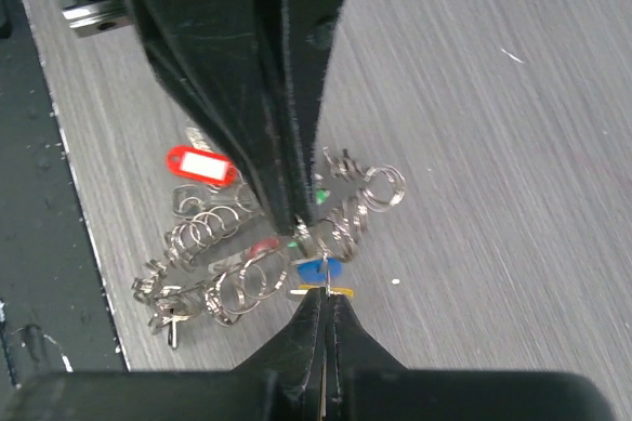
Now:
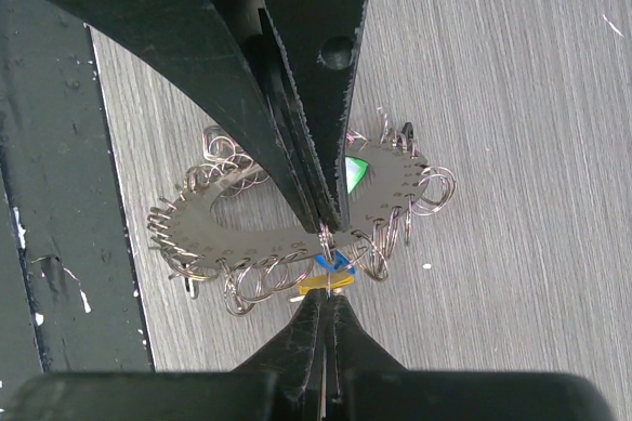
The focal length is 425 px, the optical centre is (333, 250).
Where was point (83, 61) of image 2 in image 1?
[52, 144]
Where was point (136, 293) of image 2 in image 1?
[118, 349]
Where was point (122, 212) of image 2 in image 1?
[98, 273]
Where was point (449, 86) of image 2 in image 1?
[383, 121]
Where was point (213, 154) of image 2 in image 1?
[182, 212]
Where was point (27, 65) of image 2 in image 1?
[1, 155]
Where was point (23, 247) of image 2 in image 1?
[2, 320]
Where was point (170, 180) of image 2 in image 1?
[141, 237]
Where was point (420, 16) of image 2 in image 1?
[347, 69]
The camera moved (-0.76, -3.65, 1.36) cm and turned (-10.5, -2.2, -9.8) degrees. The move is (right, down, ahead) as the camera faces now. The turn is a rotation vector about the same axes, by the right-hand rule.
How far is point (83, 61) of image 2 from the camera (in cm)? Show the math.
In image 1: (52, 144)
Lens distortion: small
Without the rotation = (52, 144) rotated by (10.5, 2.2, 9.8) degrees = (85, 12)
Parallax in y = 12 − 61 = -49 px
Pixels from centre = 12 − 250 = -238 px
Depth = (focal length × move down − pixels from centre × move ahead) / parallax = (425 × (-3.65) − (-238) × 1.36) / (-49) = (-1551.25 − (-323.68)) / (-49) = -1227.57 / (-49) = 25.1 cm
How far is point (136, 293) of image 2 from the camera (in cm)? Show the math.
In image 1: (118, 349)
Lens distortion: small
Without the rotation = (118, 349) rotated by (10.5, 2.2, 9.8) degrees = (135, 234)
Parallax in y = 234 − 293 = -59 px
Pixels from centre = 234 − 250 = -16 px
Depth = (focal length × move down − pixels from centre × move ahead) / parallax = (425 × (-3.65) − (-16) × 1.36) / (-59) = (-1551.25 − (-21.76)) / (-59) = -1529.49 / (-59) = 25.9 cm
